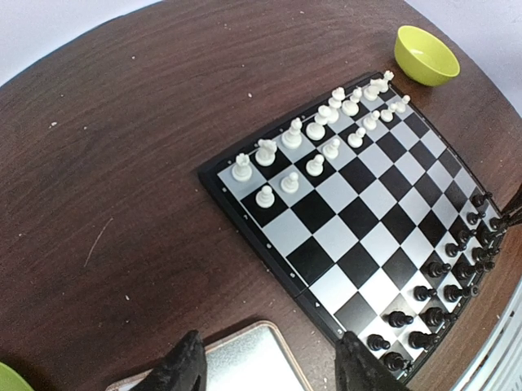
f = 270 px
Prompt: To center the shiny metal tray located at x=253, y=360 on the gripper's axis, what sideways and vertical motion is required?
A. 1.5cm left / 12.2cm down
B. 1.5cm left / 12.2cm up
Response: A.

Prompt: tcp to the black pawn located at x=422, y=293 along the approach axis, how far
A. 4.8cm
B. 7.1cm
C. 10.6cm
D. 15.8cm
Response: C.

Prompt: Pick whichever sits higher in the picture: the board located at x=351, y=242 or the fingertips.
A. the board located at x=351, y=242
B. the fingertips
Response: A.

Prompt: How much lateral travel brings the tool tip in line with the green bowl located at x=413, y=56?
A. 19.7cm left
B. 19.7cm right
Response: B.

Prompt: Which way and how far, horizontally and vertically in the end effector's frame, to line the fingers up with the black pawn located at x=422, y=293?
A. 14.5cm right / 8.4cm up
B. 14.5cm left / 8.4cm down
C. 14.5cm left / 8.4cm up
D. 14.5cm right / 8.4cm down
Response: D.

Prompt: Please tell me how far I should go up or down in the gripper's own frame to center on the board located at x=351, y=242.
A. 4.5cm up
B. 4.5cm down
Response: B.

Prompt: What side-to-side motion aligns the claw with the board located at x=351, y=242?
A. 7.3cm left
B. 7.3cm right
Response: B.

